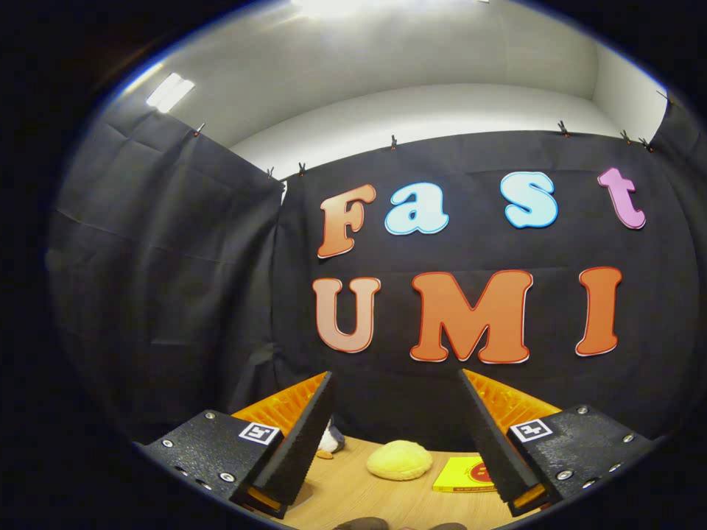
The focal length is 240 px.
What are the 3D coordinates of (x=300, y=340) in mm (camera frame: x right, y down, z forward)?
(-247, 380, 1022)

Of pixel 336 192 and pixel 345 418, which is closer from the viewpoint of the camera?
pixel 345 418

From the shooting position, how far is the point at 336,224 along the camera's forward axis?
41.97 inches

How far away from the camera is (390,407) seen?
27.14 inches

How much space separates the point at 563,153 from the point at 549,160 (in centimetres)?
9.5

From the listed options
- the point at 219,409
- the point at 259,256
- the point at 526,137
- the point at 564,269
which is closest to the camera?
the point at 564,269

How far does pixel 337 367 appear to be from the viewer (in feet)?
2.84

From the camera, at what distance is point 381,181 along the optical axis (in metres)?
1.00

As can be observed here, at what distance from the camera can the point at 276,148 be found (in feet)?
6.62

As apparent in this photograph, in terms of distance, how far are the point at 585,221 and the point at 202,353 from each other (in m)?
1.51

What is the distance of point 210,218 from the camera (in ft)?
3.21

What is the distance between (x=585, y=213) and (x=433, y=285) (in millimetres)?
603

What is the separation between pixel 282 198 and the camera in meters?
1.41

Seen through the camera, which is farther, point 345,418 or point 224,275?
point 224,275

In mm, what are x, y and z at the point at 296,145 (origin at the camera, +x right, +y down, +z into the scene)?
(-549, -1191, 1845)

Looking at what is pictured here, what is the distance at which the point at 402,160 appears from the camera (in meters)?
0.98

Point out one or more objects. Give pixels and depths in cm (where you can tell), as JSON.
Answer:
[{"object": "flat yellow packet", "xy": [465, 475]}, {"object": "wooden table", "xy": [361, 493]}, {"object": "small white plush toy", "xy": [329, 441], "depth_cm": 52.2}]

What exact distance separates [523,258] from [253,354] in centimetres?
115.8
